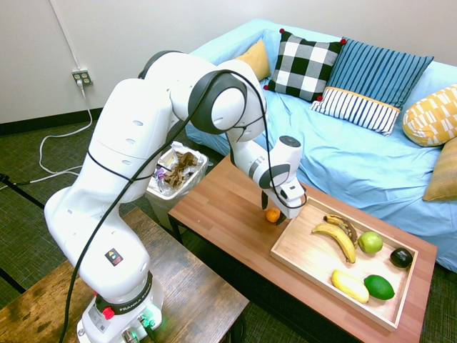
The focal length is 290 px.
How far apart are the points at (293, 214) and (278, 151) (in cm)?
23.6
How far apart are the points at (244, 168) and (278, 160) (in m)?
0.104
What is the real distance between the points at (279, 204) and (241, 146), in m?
0.271
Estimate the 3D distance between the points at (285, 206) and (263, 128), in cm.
40.6
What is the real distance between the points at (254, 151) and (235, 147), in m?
0.064
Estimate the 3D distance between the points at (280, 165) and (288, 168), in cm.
3.3
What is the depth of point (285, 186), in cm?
91.5
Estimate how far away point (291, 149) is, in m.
0.832
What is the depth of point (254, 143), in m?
0.661
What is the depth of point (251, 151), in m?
0.860
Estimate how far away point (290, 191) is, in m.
0.908
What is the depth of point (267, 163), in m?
0.819
